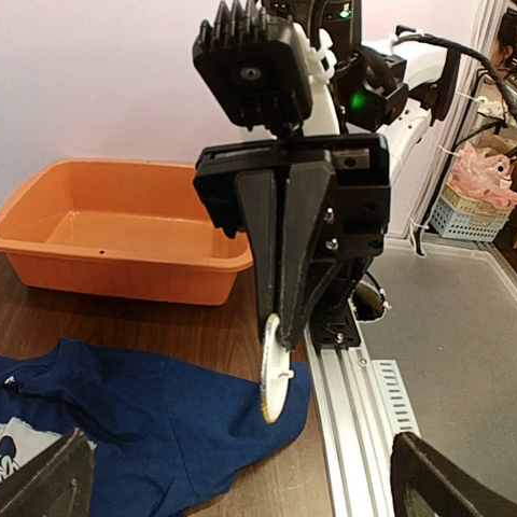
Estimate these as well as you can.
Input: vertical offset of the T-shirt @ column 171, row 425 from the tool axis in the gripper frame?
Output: down by 0.19m
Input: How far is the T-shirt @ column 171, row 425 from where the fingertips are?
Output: 0.26m
